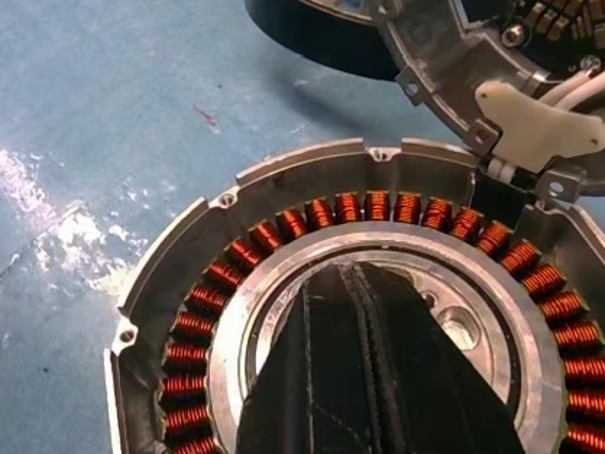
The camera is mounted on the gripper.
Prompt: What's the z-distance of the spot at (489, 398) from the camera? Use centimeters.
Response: 6.9 cm

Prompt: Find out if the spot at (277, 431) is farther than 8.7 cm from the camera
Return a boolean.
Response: False

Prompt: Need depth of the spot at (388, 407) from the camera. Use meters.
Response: 0.064 m

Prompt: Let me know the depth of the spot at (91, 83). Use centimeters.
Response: 20.2 cm

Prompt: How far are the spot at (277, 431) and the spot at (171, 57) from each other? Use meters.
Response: 0.173 m

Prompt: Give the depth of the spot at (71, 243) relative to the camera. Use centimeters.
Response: 15.8 cm

